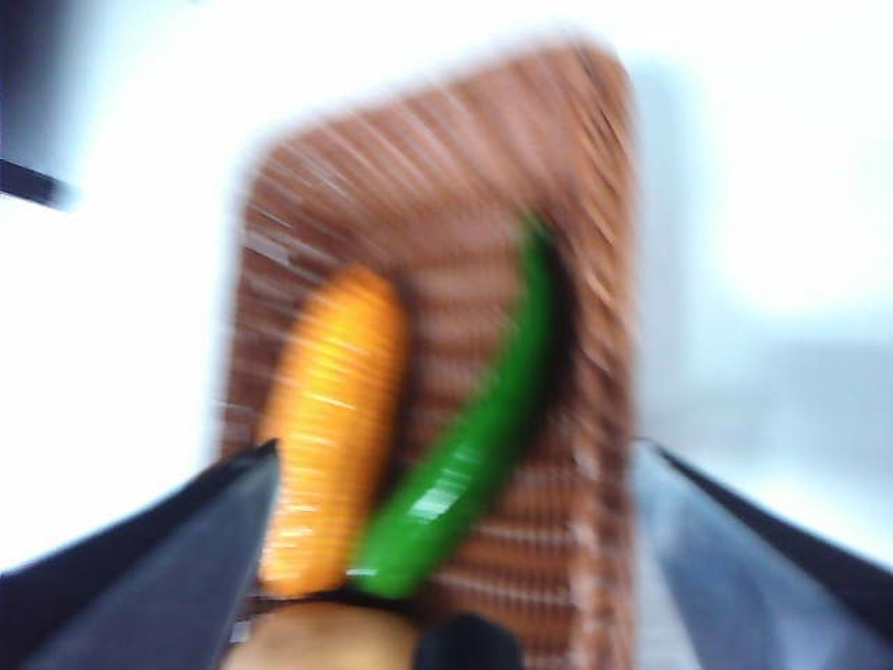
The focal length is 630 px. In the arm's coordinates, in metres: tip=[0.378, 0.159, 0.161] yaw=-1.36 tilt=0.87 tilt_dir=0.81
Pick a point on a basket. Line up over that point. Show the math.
Basket: pixel (410, 187)
Going straight down, the gripper lands at: (612, 504)
Offset right in the image: about -0.089 m
Offset up in the image: about 0.142 m
Image right, in the arm's axes = (cos(yaw), sin(yaw)) = (cos(-1.36), sin(-1.36)) = (0.209, -0.978)
Image up, in the arm's axes = (-sin(yaw), cos(yaw)) = (0.978, 0.209)
Move = offset right * image right + offset up * image up = -0.089 * (0.209, -0.978) + 0.142 * (0.978, 0.209) = (0.120, 0.117) m
Goal = tip + move = (0.378, 0.159) + (0.120, 0.117) = (0.498, 0.276) m
Length of the move = sqrt(0.120^2 + 0.117^2) = 0.168 m
Lined up before moving (within 0.02 m)? 0.168 >= 0.02, so no
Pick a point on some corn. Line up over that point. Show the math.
Corn: pixel (336, 387)
Going straight down, the gripper lands at: (612, 504)
Offset right in the image: about -0.113 m
Offset up in the image: about 0.049 m
Image right, in the arm's axes = (cos(yaw), sin(yaw)) = (cos(-1.36), sin(-1.36)) = (0.209, -0.978)
Image up, in the arm's axes = (-sin(yaw), cos(yaw)) = (0.978, 0.209)
Move = offset right * image right + offset up * image up = -0.113 * (0.209, -0.978) + 0.049 * (0.978, 0.209) = (0.024, 0.121) m
Goal = tip + move = (0.378, 0.159) + (0.024, 0.121) = (0.402, 0.280) m
Length of the move = sqrt(0.024^2 + 0.121^2) = 0.123 m
Lined up before moving (within 0.02 m)? 0.123 >= 0.02, so no
